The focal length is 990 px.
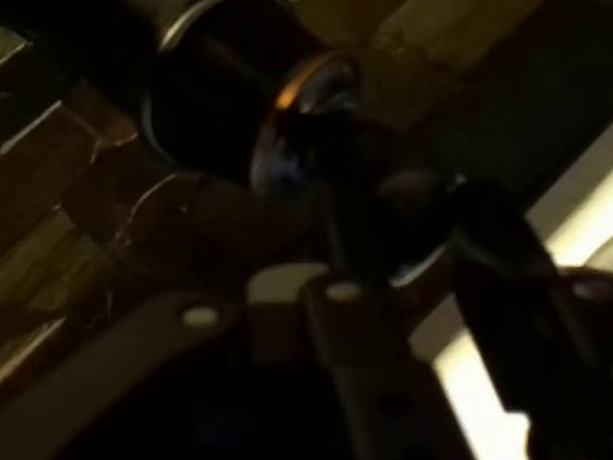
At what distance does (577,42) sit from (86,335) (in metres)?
0.20

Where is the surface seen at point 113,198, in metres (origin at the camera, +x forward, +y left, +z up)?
(0.382, 0.075, 0.012)

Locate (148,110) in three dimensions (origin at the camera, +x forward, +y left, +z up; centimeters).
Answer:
(26.4, 4.3, 3.2)

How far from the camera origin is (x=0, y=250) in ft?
1.25

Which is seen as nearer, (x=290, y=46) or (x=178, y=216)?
(x=290, y=46)

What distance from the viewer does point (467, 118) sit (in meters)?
0.35

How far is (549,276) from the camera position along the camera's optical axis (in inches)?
5.40

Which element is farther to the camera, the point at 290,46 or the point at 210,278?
the point at 210,278

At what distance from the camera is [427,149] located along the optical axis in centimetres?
35.1

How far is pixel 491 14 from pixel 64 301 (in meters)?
0.19

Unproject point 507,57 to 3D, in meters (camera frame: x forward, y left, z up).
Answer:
(0.365, -0.073, 0.063)

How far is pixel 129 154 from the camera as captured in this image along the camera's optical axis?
0.39m

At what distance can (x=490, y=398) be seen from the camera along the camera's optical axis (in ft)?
1.01

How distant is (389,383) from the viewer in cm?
10.3

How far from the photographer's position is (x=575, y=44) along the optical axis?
36.0cm

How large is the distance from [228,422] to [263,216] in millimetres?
239

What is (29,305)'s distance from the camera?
363mm

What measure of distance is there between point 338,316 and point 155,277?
0.24m

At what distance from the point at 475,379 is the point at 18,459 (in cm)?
22.1
